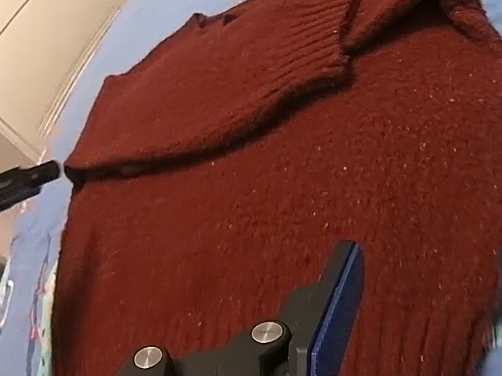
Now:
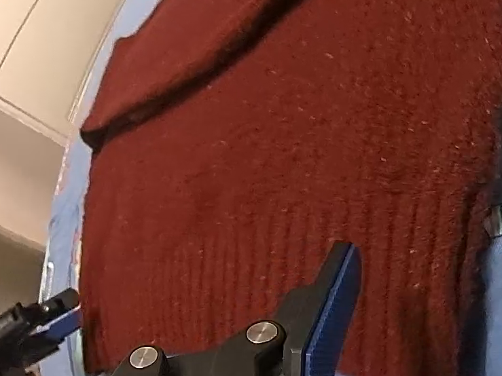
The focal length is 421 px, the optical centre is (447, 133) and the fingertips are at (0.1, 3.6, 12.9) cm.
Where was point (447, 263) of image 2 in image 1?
[454, 373]
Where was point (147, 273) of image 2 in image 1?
[134, 331]
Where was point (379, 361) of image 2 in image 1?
out of view
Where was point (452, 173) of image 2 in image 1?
[462, 302]
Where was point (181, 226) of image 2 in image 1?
[176, 296]
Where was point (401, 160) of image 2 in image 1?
[414, 282]
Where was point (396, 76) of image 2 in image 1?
[410, 204]
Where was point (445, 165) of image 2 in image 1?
[456, 295]
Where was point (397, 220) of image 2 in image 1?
[408, 332]
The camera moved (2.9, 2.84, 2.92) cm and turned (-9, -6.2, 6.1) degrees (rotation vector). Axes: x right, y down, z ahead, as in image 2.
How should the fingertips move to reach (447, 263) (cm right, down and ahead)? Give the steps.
Match in image 1: (454, 373)
Lens distortion: noticeable, but triangulation still works here
With the camera's turn undone = (454, 373) rotated by (9, 6.2, -6.1) degrees = (518, 290)
Shift in x = 518 − 447 = 71 px
Pixels from centre = 518 − 447 = 71 px
Depth = (focal length × move right − pixels from centre × move ahead) ÷ shift = (421 × 2.9 − 71 × 2.92) ÷ 71 = (1220.9 − 207.32) ÷ 71 = 1013.58 ÷ 71 = 14.3 cm
Right of the camera ≈ 0.0 cm
Down from the camera ≈ 4.6 cm
Offset = (right, down, depth) − fingertips = (0.0, 4.6, 14.3) − (0.1, 3.6, 12.9) = (-0.1, 1.0, 1.4) cm
Between the fingers? maybe
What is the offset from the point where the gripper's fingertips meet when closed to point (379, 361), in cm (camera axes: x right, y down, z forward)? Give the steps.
Match in image 1: out of view, so can't triangulate
Depth by eye ≈ 13.7 cm
Right of the camera ≈ -2.5 cm
Down from the camera ≈ 8.4 cm
Offset = (right, down, depth) − fingertips = (-2.5, 8.4, 13.7) − (0.1, 3.6, 12.9) = (-2.6, 4.8, 0.8) cm
Between the fingers? no
